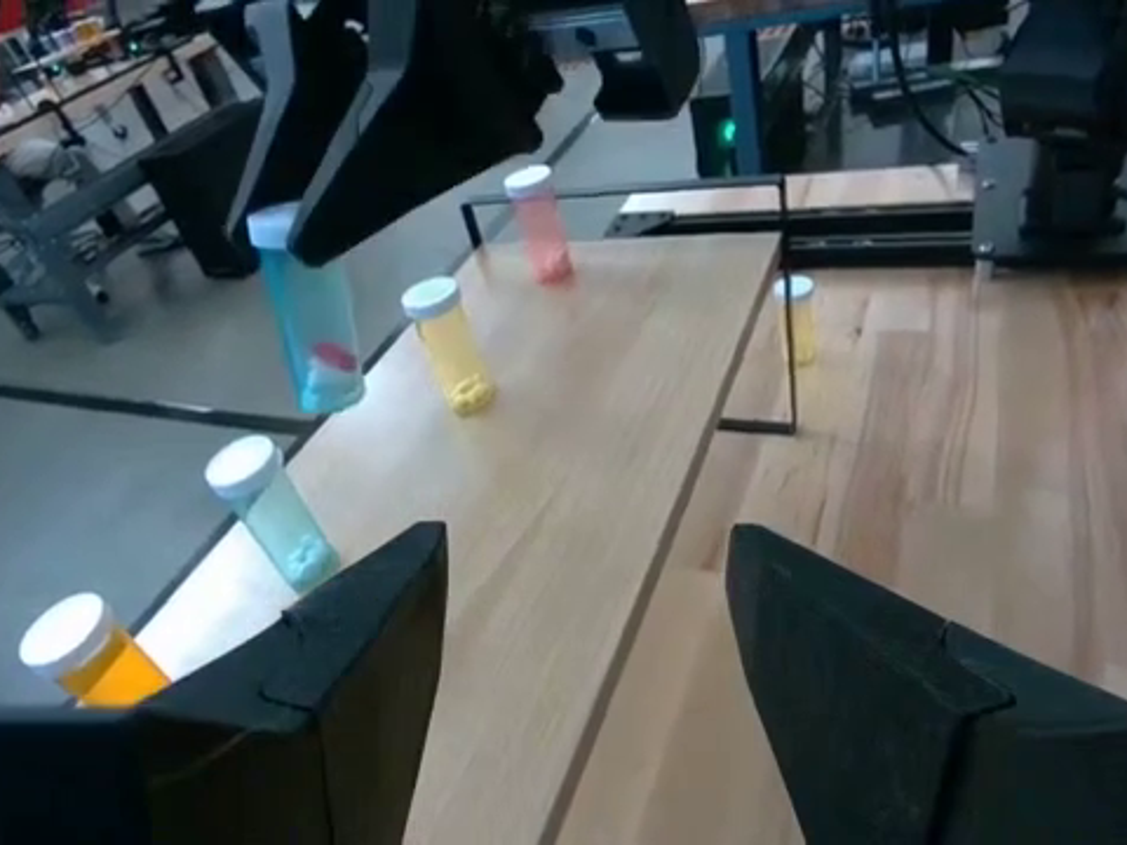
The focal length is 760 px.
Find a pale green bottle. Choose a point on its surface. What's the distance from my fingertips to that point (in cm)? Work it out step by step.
Where the fingertips would meet: at (603, 562), depth ≈ 11.0 cm
Pale green bottle: at (280, 522), depth ≈ 29.0 cm
Ahead = object depth − fingertip depth = 29.0 − 11.0 = 18.0 cm
Right of the fingertips ≈ -10.7 cm
Down from the fingertips ≈ 1.7 cm
Distance = √(ahead² + right² + down²) = √(18.0² + (-10.7)² + 1.7²) = 21.0 cm
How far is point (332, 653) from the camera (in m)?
0.066
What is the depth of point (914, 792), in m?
0.066
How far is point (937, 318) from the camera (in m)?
0.556
